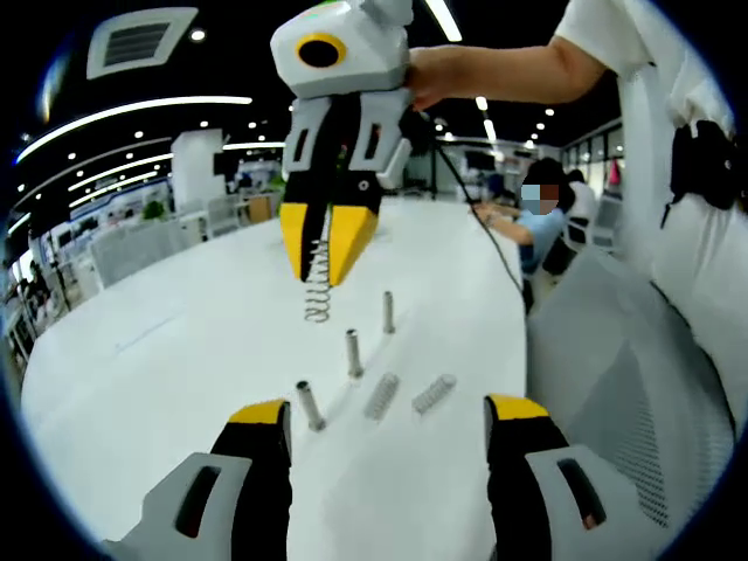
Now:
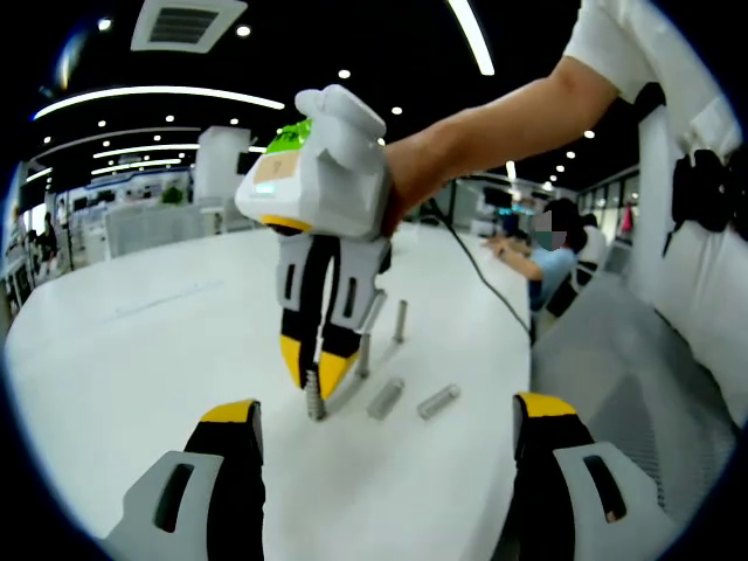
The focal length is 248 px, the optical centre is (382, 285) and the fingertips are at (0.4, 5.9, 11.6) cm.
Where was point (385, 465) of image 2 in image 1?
[382, 468]
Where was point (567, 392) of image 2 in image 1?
[563, 371]
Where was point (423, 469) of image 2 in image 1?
[422, 466]
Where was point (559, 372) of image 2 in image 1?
[555, 350]
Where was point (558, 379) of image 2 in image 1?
[554, 357]
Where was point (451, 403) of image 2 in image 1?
[447, 393]
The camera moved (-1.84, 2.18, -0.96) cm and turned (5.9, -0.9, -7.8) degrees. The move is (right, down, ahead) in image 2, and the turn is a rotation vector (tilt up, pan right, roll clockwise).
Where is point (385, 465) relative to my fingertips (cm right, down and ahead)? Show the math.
In image 1: (382, 468)
Lens distortion: too large to triangulate
Depth ≈ 15.7 cm
Right of the camera ≈ 0.2 cm
Down from the camera ≈ 14.1 cm
From the fingertips = (right, down, depth) − fingertips = (0.2, 14.1, 15.7) − (0.4, 5.9, 11.6) = (-0.2, 8.2, 4.1) cm
Is that point where the fingertips would close? no
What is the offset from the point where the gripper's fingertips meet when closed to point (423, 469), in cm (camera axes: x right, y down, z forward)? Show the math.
In image 1: (422, 466)
Lens distortion: too large to triangulate
Depth ≈ 15.5 cm
Right of the camera ≈ 3.3 cm
Down from the camera ≈ 14.6 cm
From the fingertips = (right, down, depth) − fingertips = (3.3, 14.6, 15.5) − (0.4, 5.9, 11.6) = (2.9, 8.7, 3.9) cm
Is that point where the fingertips would close? no
